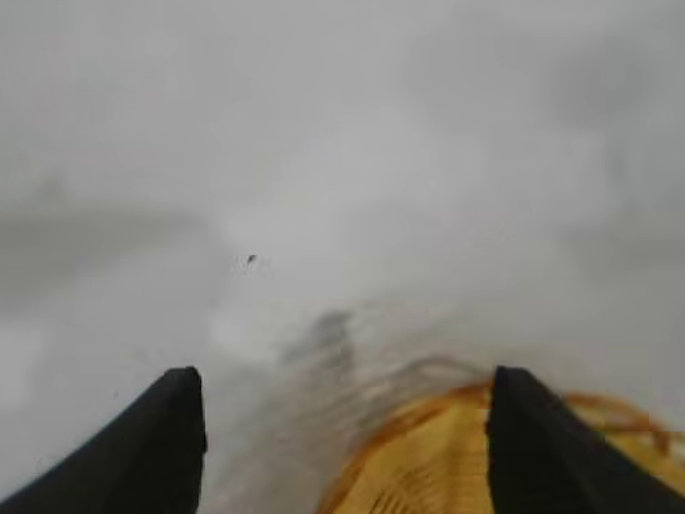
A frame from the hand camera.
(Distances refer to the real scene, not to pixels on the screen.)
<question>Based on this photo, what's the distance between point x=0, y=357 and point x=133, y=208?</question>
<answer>6.4 cm</answer>
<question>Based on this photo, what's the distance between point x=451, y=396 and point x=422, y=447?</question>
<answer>2.1 cm</answer>
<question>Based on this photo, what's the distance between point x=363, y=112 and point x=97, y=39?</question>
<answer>9.6 cm</answer>
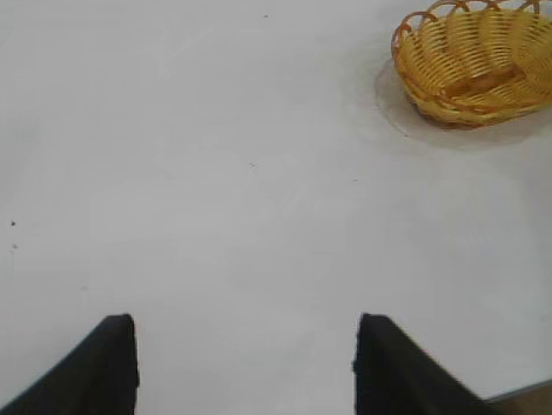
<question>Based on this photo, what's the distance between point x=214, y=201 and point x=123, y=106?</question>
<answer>12.0 cm</answer>
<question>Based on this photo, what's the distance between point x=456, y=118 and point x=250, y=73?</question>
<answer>16.8 cm</answer>
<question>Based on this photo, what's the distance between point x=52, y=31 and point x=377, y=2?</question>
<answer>29.5 cm</answer>
